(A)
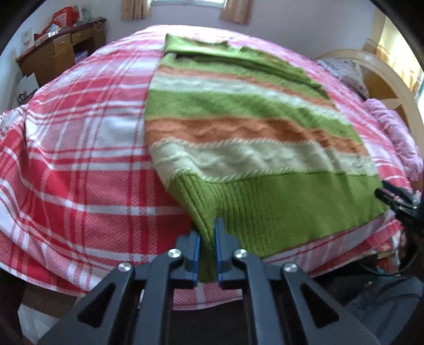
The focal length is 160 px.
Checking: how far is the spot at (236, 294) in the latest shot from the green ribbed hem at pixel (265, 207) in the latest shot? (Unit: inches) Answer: 3.4
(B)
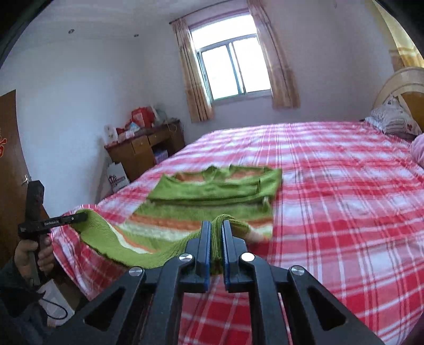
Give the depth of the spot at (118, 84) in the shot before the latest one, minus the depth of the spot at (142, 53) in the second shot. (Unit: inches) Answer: -75.7
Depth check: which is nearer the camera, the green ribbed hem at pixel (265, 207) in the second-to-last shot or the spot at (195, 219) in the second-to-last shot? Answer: spot at (195, 219) in the second-to-last shot
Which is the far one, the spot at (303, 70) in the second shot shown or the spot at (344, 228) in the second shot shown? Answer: spot at (303, 70) in the second shot shown
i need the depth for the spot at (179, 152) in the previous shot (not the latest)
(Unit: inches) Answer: 5.1
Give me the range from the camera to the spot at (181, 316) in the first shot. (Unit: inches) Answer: 4.4
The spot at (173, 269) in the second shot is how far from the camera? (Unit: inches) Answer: 2.7
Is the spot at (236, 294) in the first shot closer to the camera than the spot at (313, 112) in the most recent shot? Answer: Yes
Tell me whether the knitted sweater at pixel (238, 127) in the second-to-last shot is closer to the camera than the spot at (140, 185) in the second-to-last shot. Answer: No
